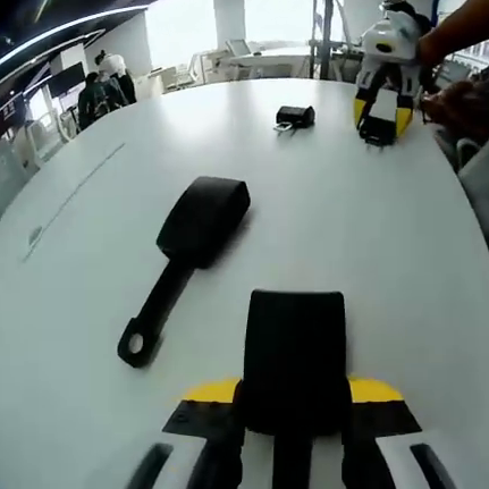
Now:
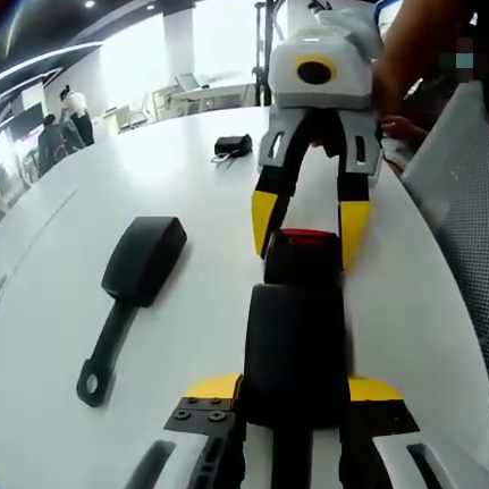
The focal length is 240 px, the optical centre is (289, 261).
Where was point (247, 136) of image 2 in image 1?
[311, 109]
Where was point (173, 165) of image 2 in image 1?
[230, 127]
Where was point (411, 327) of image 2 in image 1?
[458, 323]
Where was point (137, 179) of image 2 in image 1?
[192, 139]
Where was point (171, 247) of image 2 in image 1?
[236, 211]
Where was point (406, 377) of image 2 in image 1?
[449, 370]
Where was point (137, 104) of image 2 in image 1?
[185, 66]
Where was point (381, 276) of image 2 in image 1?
[438, 269]
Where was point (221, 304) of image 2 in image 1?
[285, 274]
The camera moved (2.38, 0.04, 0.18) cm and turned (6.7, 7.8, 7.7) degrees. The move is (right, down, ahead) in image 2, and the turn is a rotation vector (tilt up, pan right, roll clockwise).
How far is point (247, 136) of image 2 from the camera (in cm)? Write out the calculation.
Match in image 1: (311, 109)
Lens distortion: too large to triangulate
Depth by eye ~ 32.1 cm
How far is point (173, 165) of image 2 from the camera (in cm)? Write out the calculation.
Match in image 1: (230, 127)
Lens distortion: too large to triangulate
Depth by eye ~ 31.3 cm
